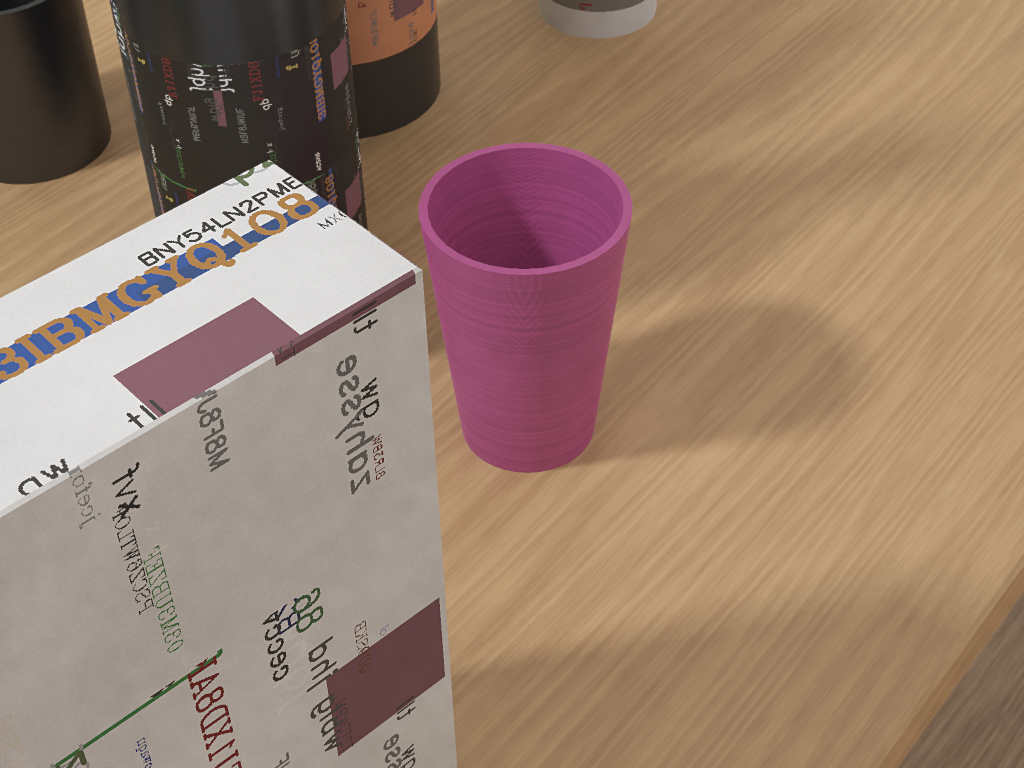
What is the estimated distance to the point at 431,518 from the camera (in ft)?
1.34

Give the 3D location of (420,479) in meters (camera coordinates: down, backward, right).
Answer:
(0.023, -0.397, -0.022)

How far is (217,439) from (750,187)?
43.3 centimetres

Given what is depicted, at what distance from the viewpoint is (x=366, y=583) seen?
0.40m

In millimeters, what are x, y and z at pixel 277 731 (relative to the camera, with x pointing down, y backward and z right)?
(87, -411, -59)

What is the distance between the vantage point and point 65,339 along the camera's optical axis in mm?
340

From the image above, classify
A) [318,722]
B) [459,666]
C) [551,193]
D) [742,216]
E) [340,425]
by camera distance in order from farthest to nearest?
[742,216] → [551,193] → [459,666] → [318,722] → [340,425]

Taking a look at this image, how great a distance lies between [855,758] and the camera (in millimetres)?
514

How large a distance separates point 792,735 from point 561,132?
1.100 feet

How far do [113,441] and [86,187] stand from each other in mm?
441

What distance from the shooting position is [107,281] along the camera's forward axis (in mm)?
353

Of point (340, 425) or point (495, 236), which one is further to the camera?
point (495, 236)

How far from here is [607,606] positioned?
0.56 m

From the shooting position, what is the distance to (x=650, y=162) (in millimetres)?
739

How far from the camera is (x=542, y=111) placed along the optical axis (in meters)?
0.77

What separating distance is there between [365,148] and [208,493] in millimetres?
427

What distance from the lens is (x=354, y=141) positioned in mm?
590

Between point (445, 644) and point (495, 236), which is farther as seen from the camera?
point (495, 236)

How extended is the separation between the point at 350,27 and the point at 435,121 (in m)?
0.07

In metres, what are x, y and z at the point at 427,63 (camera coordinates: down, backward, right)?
(-0.148, -0.756, -0.039)

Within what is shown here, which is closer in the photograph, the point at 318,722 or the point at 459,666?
the point at 318,722

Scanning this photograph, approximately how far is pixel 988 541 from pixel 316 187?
0.27 m

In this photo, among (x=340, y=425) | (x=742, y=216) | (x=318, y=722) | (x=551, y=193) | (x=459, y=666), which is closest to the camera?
(x=340, y=425)
